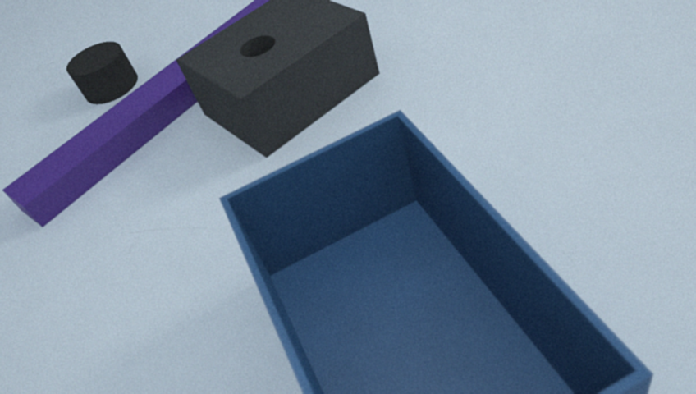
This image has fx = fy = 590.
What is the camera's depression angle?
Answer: 45°
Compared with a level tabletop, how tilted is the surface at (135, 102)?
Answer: 0°
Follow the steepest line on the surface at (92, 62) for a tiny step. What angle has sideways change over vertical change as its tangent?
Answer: 90°
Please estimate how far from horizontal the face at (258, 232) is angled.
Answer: 90°
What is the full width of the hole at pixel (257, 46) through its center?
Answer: 0.017 m
